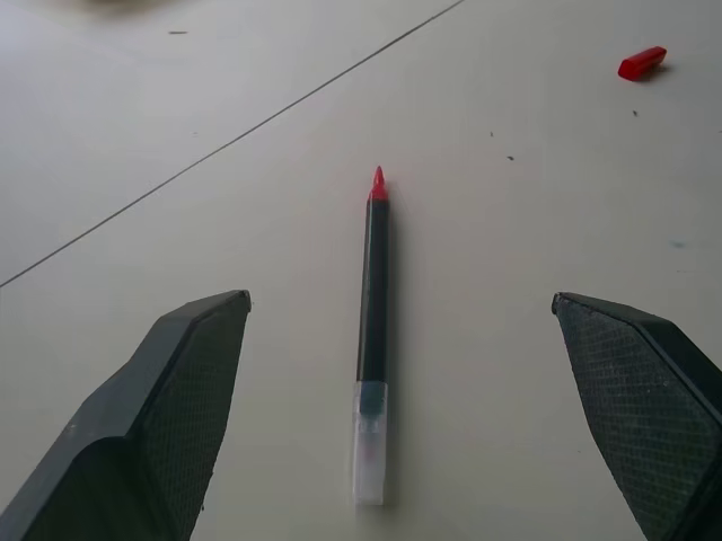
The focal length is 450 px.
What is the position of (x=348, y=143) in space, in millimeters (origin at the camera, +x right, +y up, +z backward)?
(-7, 70, -240)

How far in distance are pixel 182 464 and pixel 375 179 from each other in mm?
169

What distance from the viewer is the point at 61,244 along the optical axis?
208mm

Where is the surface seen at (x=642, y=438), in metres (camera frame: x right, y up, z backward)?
(0.046, -0.028, -0.072)

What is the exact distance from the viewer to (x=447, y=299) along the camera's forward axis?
18.4 centimetres

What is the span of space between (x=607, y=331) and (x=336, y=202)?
0.499ft

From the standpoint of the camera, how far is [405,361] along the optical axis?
167 millimetres

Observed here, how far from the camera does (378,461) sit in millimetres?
143

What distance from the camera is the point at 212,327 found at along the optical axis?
0.080 m

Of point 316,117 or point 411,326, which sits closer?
point 411,326

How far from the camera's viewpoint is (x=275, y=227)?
208 millimetres

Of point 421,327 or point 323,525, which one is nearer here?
point 323,525

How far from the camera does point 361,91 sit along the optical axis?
10.60 inches

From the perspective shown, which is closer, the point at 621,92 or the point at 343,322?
the point at 343,322

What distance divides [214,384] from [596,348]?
7.3 cm

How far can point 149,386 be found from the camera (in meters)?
0.061

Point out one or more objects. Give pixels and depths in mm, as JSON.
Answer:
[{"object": "marker", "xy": [375, 304], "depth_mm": 171}]

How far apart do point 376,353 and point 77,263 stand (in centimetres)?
14.3
